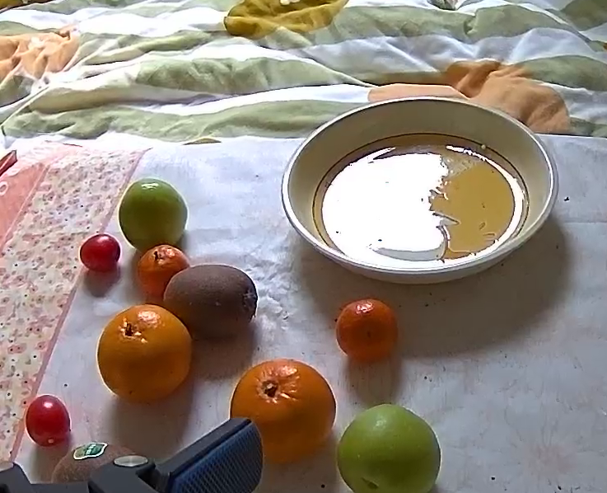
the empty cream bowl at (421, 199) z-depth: 45.6 cm.
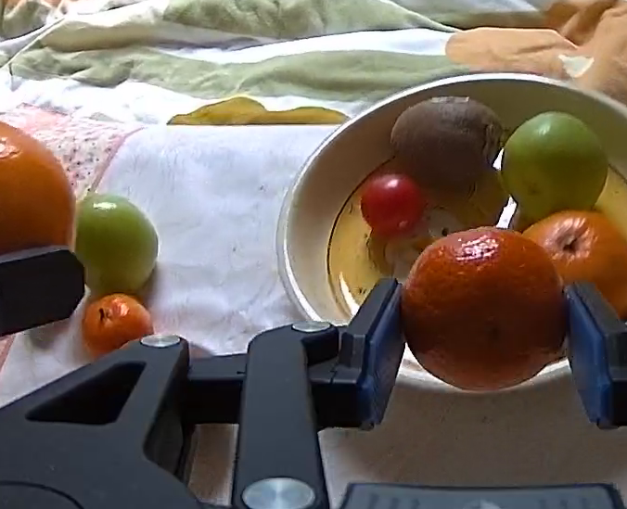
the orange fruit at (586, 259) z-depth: 26.3 cm.
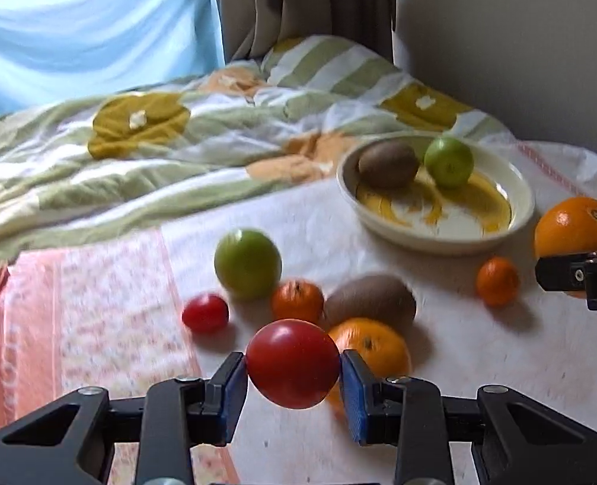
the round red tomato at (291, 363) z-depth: 13.4 cm.
